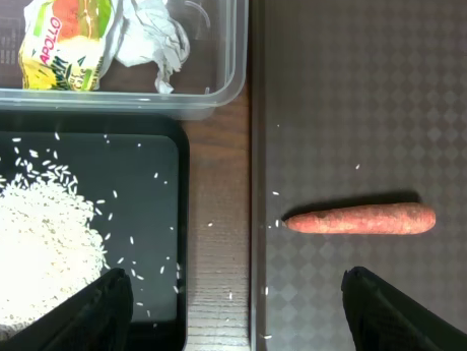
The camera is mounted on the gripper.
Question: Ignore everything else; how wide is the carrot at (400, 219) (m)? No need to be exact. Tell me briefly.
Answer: 0.02 m or so.

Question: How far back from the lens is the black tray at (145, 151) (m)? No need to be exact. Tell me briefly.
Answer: It's about 0.28 m away.

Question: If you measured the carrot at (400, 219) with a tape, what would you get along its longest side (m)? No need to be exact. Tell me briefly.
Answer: I'd put the carrot at (400, 219) at 0.12 m.

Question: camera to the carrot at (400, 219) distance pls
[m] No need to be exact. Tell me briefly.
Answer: 0.27 m or so.

